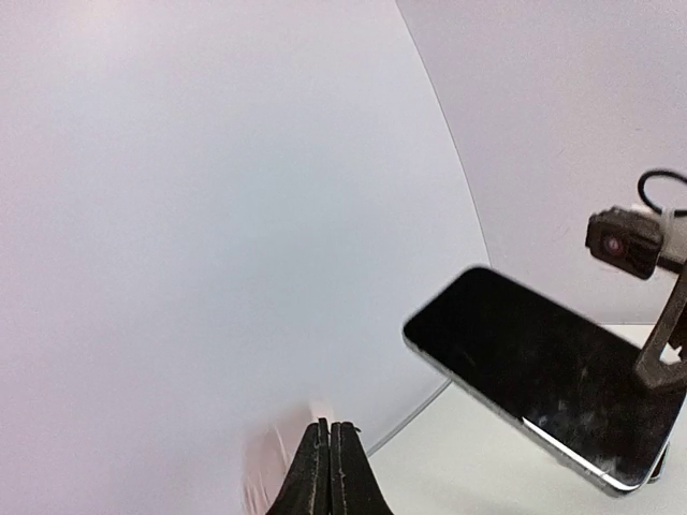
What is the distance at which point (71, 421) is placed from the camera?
1.129 ft

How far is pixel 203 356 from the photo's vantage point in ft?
1.503

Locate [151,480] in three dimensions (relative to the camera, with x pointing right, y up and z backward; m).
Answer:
(-0.248, -0.313, -0.390)

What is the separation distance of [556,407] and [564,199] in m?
0.679

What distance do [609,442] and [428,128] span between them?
75.7 centimetres

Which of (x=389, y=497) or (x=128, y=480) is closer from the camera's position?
(x=128, y=480)

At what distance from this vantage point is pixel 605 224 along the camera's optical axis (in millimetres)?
189

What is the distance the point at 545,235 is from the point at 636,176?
250 millimetres

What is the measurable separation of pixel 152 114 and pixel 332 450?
50.1 centimetres

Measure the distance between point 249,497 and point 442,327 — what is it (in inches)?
18.74

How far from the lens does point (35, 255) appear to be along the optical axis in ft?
1.127

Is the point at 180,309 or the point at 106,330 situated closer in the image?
the point at 106,330

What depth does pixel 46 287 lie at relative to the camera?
1.145 feet

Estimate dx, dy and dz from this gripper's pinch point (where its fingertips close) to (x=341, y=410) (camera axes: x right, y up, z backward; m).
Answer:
(0.015, -0.214, -0.481)

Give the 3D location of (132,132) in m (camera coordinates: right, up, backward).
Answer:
(-0.270, 0.160, -0.424)

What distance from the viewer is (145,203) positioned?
43.1cm

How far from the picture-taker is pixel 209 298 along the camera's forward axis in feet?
1.549

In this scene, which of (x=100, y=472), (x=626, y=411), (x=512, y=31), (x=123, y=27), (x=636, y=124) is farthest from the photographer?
(x=512, y=31)

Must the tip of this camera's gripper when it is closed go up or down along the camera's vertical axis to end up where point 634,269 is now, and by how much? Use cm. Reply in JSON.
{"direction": "up", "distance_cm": 4.1}

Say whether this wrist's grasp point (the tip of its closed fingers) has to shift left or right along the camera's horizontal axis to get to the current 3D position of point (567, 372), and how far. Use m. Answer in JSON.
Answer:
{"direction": "right", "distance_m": 0.109}

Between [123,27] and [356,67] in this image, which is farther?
[356,67]

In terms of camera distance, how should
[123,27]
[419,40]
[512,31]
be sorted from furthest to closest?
[419,40] > [512,31] > [123,27]

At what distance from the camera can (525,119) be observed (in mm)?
661

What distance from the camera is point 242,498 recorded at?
1.498 ft

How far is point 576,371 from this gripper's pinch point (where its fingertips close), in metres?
0.121

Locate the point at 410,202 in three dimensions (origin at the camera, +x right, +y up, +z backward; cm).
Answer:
(15.3, 9.7, -70.7)
